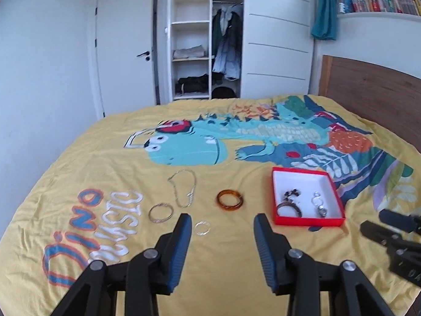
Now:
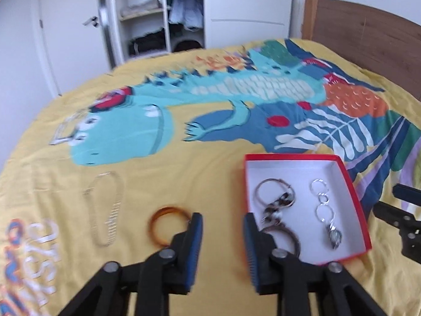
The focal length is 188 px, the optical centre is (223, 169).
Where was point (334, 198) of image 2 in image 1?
[324, 195]
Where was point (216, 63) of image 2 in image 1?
[251, 111]
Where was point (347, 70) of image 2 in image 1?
[347, 120]
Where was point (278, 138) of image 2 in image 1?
[292, 163]
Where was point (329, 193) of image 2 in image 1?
[321, 192]
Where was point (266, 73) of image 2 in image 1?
[287, 123]
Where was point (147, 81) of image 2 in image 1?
[201, 118]
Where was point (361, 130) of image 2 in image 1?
[349, 161]
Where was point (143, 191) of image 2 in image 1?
[211, 181]
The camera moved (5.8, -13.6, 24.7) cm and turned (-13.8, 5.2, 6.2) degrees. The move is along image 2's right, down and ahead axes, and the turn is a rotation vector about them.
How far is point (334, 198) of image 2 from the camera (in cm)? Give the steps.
Match in image 1: (324, 195)
Lens distortion: too large to triangulate
Depth ~ 31.4 cm
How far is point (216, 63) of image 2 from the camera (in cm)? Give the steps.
Match in image 1: (251, 111)
Lens distortion: too large to triangulate
Depth ~ 79.6 cm
